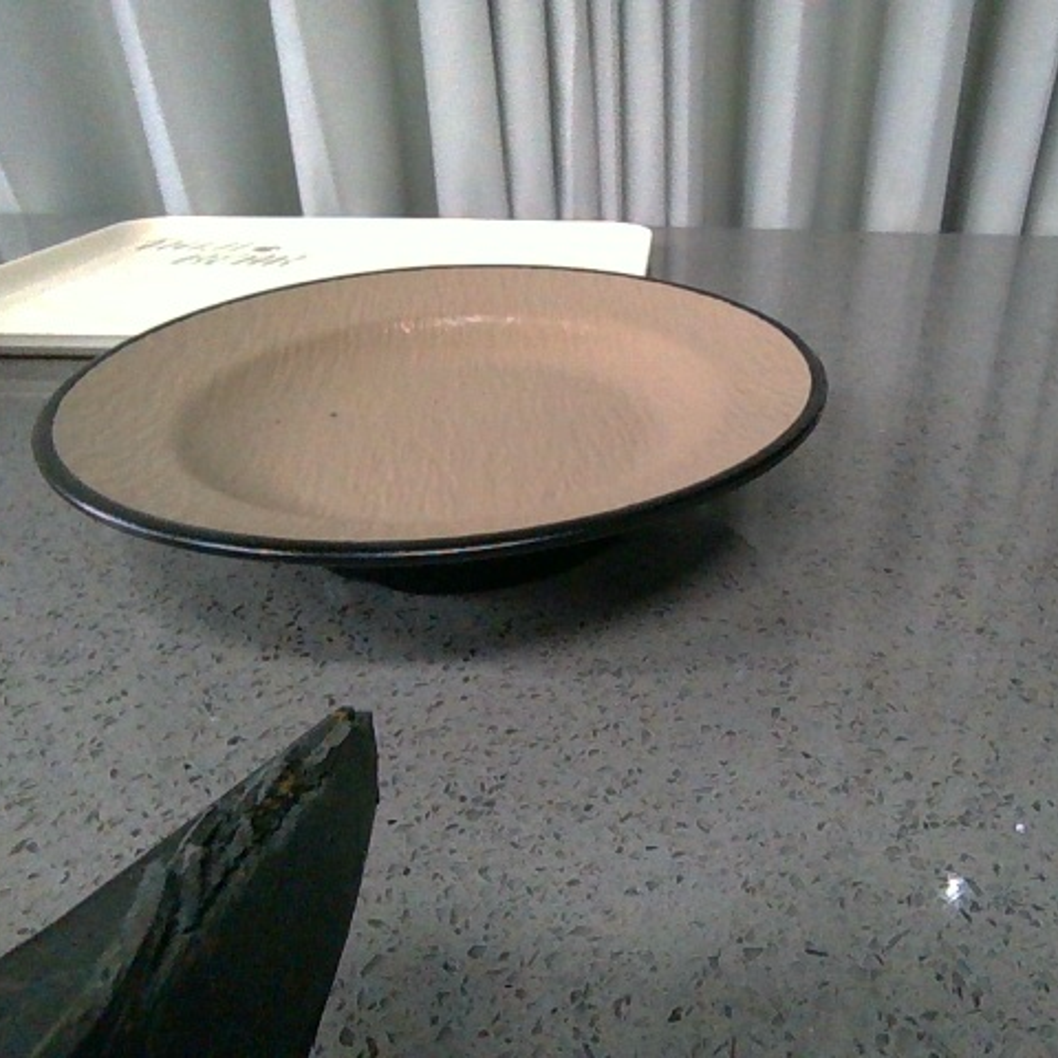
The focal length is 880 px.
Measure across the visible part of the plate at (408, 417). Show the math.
Real span ≈ 20.8 cm
Edge pixels: (42, 416), (816, 416)
Span in the image = 816 - 42 = 774 px
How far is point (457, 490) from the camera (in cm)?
27.0
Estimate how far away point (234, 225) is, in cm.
66.3
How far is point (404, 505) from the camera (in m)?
0.263
